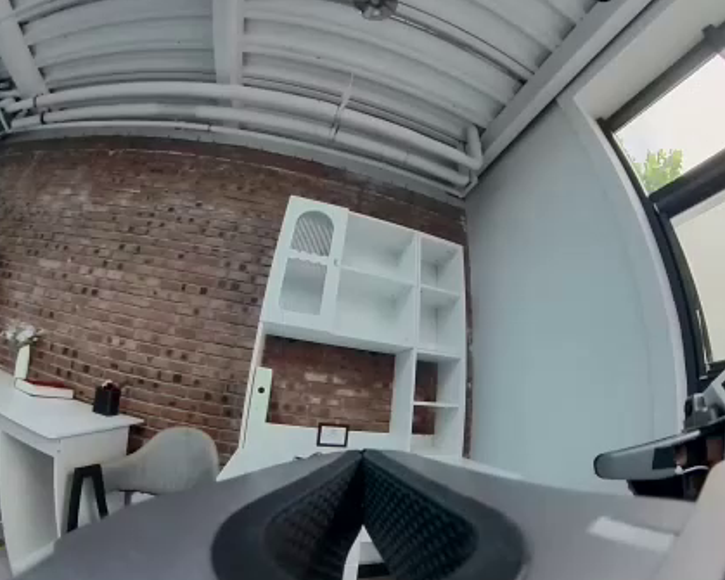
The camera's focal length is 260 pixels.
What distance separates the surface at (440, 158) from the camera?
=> 6.0 feet
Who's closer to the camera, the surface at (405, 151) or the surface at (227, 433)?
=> the surface at (227, 433)
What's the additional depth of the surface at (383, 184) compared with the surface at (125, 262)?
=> 2.6 feet
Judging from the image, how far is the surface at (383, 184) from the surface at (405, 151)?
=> 1.1 feet
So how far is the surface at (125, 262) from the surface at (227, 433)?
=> 3.7 feet
